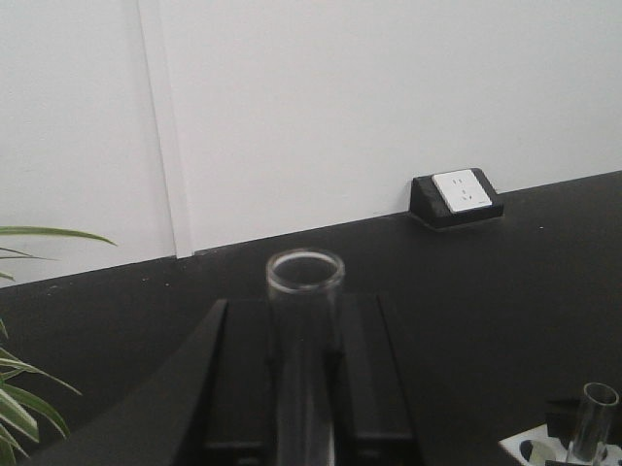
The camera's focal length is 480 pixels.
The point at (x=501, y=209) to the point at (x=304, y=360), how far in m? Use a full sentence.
Measured in 3D, the distance from the point at (x=501, y=209) to the point at (x=304, y=360) is 0.883 m.
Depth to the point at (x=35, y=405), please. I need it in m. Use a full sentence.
The estimated depth of the point at (x=35, y=405) from the camera is 0.336 m.
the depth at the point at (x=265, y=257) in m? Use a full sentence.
From the viewpoint of this photo, the point at (x=265, y=257) is 0.782 m away.
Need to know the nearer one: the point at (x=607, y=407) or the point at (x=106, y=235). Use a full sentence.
Of the point at (x=607, y=407) and the point at (x=106, y=235), the lower depth value goes to the point at (x=607, y=407).
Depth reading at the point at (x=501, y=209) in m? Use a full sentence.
The z-distance from the camera to the point at (x=501, y=209) is 0.897 m.
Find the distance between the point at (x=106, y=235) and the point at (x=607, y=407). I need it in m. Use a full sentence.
The direct distance between the point at (x=106, y=235) and the point at (x=607, y=407) works out to 0.675 m.
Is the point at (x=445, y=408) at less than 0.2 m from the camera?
yes
